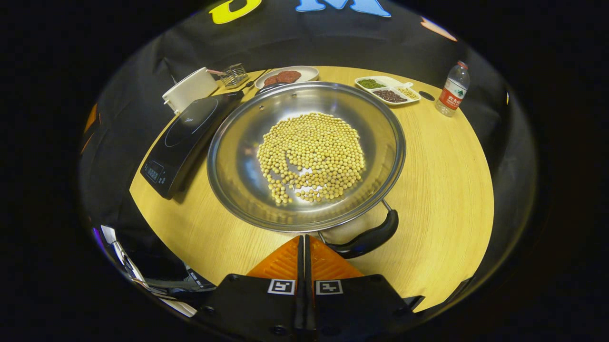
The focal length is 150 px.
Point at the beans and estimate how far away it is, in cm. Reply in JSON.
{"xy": [311, 154], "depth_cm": 22.8}
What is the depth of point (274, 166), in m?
0.225
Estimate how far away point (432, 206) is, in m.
0.173
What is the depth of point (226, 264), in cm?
17.3
